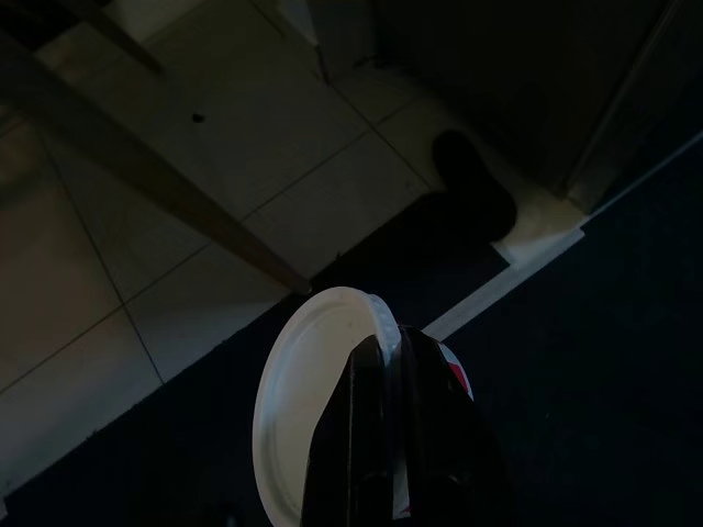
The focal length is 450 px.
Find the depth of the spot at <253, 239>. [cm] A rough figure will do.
Somewhere near 59 centimetres.
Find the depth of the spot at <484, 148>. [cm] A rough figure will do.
Somewhere near 80 centimetres.
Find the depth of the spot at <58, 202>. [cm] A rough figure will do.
Somewhere near 92 centimetres.
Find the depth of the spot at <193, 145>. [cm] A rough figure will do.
Somewhere near 92 centimetres.
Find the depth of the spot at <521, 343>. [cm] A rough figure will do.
Somewhere near 67 centimetres.
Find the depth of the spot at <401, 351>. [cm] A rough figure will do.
Somewhere near 10 centimetres.
